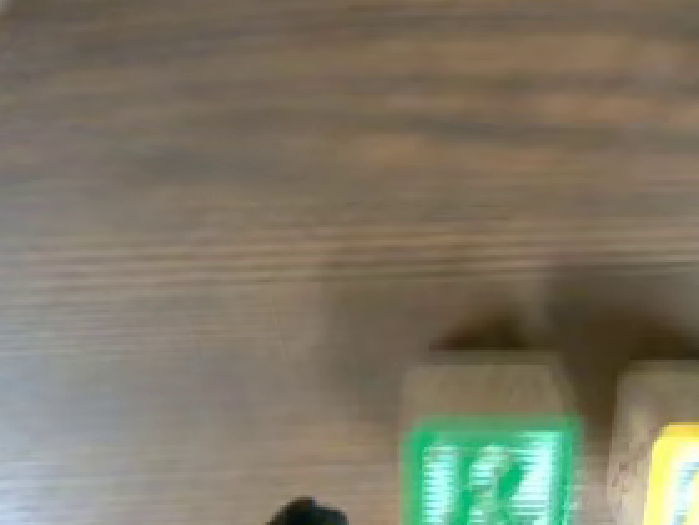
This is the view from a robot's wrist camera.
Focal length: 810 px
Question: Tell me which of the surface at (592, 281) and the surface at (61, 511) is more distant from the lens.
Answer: surface at (61, 511)

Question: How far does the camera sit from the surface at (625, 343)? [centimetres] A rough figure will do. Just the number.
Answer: 17

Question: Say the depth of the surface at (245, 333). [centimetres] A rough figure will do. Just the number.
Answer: 18

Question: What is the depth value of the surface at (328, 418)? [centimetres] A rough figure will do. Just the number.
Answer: 18

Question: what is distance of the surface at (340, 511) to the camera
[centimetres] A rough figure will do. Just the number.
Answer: 18

